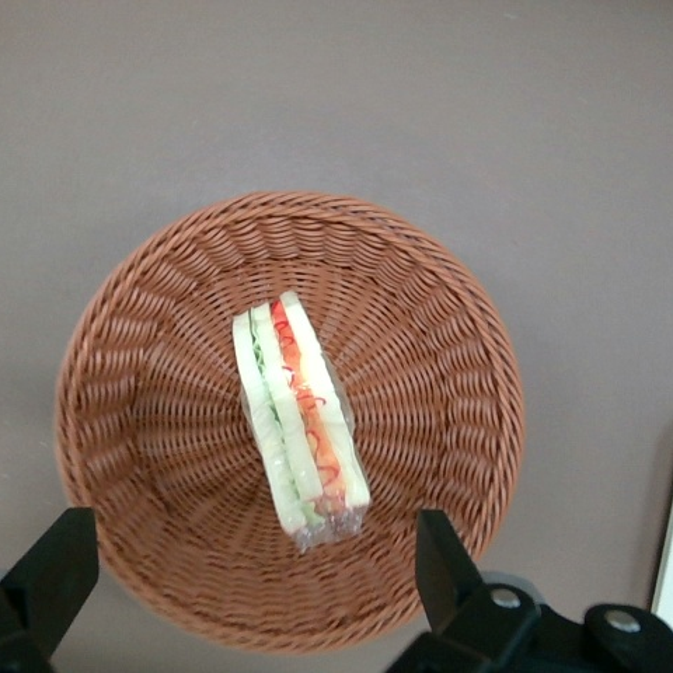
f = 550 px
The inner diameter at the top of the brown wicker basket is 27.4 centimeters.
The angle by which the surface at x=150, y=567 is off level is 55 degrees.
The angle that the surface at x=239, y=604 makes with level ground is 54 degrees.
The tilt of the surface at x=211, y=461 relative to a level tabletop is 2 degrees.
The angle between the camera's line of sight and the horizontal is 83 degrees.
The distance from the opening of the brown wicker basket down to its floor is 4.5 centimeters.
